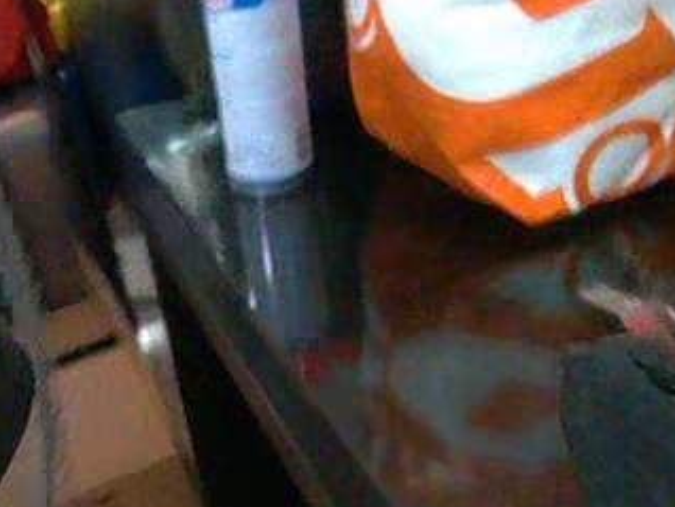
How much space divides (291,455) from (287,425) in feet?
0.05

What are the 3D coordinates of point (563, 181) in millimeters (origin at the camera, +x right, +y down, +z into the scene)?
(123, -39, 504)

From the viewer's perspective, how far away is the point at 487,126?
0.49m

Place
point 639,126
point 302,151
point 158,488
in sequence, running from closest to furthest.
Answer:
point 639,126 < point 302,151 < point 158,488

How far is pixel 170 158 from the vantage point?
2.145ft

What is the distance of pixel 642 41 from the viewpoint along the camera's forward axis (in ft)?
1.54

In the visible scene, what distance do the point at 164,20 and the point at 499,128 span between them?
30.7 cm

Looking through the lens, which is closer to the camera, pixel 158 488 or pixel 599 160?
pixel 599 160

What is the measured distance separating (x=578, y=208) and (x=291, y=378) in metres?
0.20

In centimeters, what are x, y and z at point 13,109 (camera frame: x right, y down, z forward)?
(-38.6, -17.2, 100.8)

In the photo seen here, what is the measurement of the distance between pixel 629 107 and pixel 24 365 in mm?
444

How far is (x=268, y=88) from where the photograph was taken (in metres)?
0.55

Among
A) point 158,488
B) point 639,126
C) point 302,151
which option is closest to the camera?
point 639,126

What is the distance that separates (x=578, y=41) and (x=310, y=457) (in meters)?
0.25

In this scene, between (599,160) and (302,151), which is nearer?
(599,160)

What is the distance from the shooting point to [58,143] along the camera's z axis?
3.389 feet

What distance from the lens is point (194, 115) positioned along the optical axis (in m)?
0.71

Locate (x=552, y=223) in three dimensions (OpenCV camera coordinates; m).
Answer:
(0.123, -0.016, 0.527)

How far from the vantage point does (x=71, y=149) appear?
105.5 cm

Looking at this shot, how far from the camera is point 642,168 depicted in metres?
0.52

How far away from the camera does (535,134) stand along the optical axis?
0.49m

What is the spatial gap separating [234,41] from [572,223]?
0.742 ft
